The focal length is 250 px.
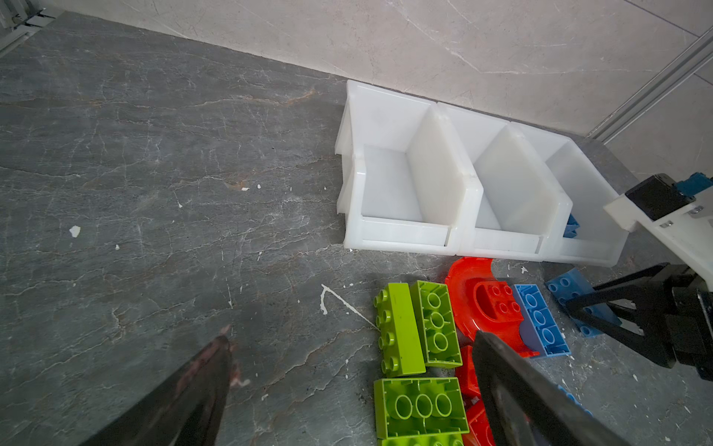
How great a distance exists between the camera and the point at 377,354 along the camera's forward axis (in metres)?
0.210

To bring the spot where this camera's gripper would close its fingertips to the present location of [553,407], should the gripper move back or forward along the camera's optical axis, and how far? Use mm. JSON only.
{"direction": "back", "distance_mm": 33}

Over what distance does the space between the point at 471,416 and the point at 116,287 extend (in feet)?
0.919

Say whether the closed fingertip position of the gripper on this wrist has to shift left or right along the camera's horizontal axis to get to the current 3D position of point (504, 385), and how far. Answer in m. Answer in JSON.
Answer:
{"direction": "right", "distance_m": 0.048}

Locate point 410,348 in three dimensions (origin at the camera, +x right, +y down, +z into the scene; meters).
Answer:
(0.041, 0.096, 0.187)

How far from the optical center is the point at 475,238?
265 millimetres

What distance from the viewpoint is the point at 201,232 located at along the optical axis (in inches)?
8.87

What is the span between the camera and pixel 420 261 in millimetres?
276

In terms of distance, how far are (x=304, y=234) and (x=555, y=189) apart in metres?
0.285

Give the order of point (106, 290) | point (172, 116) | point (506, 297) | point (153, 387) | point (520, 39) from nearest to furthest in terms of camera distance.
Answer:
point (153, 387) < point (106, 290) < point (506, 297) < point (172, 116) < point (520, 39)

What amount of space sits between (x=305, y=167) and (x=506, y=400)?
0.898 ft

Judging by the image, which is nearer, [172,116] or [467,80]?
[172,116]

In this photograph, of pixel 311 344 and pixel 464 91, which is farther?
pixel 464 91

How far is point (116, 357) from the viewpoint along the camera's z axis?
0.164 m

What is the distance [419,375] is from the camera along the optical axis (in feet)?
0.687

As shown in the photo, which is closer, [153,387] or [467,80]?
[153,387]

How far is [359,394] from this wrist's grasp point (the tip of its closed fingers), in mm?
125

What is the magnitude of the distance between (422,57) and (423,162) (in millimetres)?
278

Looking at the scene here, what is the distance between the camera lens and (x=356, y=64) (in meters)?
0.478

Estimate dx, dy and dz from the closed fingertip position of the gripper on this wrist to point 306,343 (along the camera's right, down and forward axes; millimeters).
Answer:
(-39, 47, 106)

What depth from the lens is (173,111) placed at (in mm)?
296

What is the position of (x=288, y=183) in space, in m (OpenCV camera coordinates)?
(-0.077, -0.031, 0.284)

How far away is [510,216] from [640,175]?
0.558 meters

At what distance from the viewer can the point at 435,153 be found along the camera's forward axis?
0.296 meters

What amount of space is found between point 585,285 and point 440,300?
18.8cm

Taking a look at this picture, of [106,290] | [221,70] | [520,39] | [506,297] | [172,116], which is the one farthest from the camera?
[520,39]

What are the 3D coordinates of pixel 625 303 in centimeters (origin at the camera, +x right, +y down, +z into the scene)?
(29.9, 9.4, 27.6)
